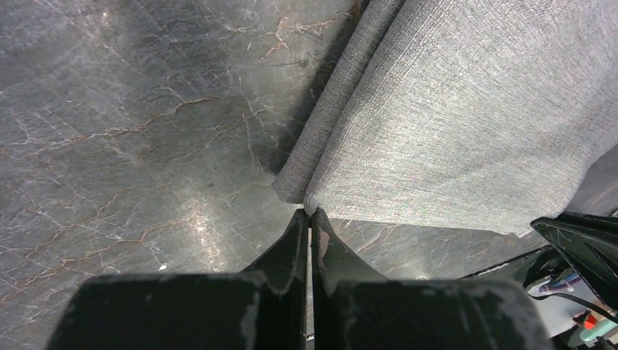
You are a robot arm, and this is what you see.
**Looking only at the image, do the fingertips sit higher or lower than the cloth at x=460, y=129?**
Lower.

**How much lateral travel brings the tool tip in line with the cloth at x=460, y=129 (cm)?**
7.8 cm right.

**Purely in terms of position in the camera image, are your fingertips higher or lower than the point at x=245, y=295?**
Higher.

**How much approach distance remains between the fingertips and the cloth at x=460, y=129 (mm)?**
About 41 mm.

